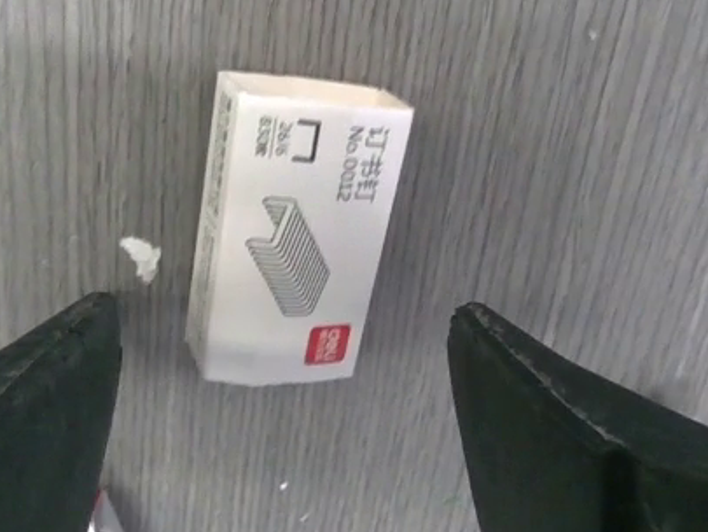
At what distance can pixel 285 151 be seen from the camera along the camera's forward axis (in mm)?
122

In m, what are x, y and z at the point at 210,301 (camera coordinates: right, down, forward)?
(-0.026, 0.006, 0.133)

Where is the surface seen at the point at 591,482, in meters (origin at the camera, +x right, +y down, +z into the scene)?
(0.024, 0.022, 0.081)

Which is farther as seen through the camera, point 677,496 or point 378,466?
point 378,466

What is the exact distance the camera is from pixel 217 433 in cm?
16.9

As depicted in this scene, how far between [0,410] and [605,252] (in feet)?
0.415

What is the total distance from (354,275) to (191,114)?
1.63 inches

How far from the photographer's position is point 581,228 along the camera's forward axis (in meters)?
0.163

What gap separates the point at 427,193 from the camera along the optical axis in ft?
0.498

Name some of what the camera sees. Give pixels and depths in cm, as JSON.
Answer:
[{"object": "small white staple box", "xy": [299, 226], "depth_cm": 12.9}]

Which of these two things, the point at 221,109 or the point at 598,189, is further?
the point at 598,189

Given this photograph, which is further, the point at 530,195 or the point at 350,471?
the point at 350,471

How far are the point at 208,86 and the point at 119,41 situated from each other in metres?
0.017

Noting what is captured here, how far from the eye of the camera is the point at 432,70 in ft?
0.460

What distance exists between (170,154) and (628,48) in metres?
0.089

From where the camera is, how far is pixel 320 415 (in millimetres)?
172

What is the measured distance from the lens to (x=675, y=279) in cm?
17.5

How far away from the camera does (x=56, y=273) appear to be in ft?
0.469
